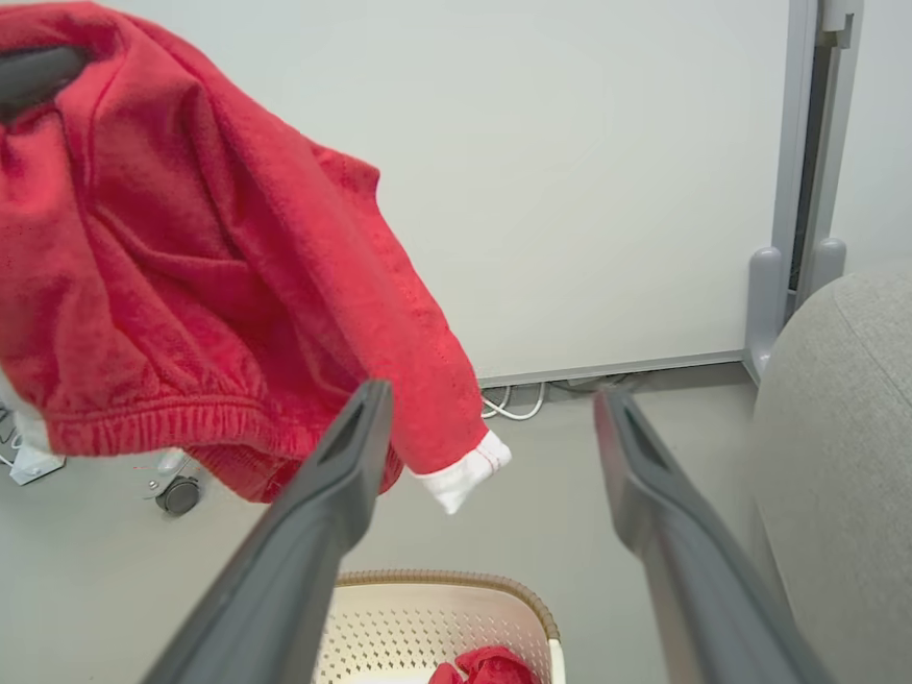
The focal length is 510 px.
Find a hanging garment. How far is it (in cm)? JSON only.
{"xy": [178, 262], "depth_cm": 14.0}
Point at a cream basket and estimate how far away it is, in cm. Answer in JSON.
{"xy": [459, 581], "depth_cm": 44.9}
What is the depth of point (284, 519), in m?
0.073
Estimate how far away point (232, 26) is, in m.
0.580
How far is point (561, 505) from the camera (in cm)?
70.1
